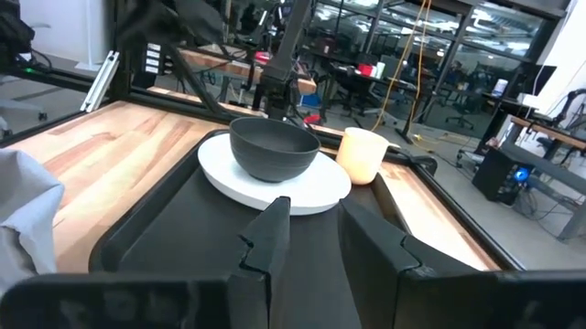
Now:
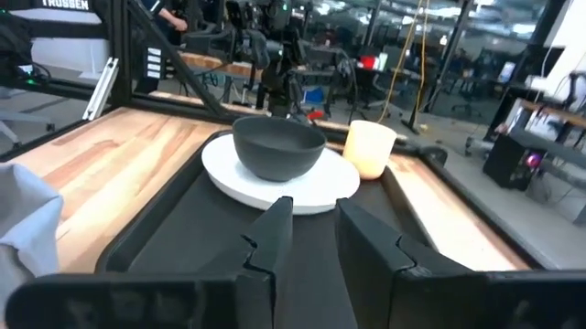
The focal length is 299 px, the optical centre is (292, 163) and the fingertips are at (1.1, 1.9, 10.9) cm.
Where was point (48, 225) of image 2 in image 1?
[48, 211]
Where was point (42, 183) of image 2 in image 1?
[44, 170]
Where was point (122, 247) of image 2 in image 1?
[116, 238]
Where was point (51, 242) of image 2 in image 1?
[49, 228]
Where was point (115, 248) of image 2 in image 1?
[109, 239]
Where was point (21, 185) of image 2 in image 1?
[23, 172]
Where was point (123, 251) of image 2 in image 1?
[117, 242]
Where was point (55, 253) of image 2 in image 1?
[51, 239]
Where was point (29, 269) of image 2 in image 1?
[28, 252]
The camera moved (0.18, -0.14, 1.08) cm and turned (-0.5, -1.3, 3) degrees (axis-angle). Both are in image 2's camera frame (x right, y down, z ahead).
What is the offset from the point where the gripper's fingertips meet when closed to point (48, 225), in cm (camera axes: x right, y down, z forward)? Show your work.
In image 1: (48, 211)
Lens distortion: small, but the parallax is too slight for a reliable depth
Depth by eye ≈ 19.9 cm
Right of the camera ≈ -16.5 cm
Down from the camera ≈ 4.2 cm
Offset = (right, down, depth) − fingertips = (-16.5, 4.2, 19.9) − (1.1, 1.9, 10.9) = (-17.6, 2.3, 9.0) cm
Between the fingers? no
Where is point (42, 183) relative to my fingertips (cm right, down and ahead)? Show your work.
In image 1: (44, 170)
Lens distortion: small
Corrected for the turn = (44, 170) rotated by (0.5, 1.3, -3) degrees = (56, 180)
Disparity in x = 56 − 42 = 14 px
Pixels from centre = 56 − 292 = -236 px
Depth = (focal length × move right − pixels from centre × move ahead) / disparity = (299 × 0.18 − (-236) × 1.08) / 14 = (53.82 − (-254.88)) / 14 = 308.7 / 14 = 22.1 cm
Right of the camera ≈ -18.8 cm
Down from the camera ≈ 1.5 cm
Offset = (right, down, depth) − fingertips = (-18.8, 1.5, 22.1) − (1.1, 1.9, 10.9) = (-19.9, -0.4, 11.2) cm
Between the fingers? no
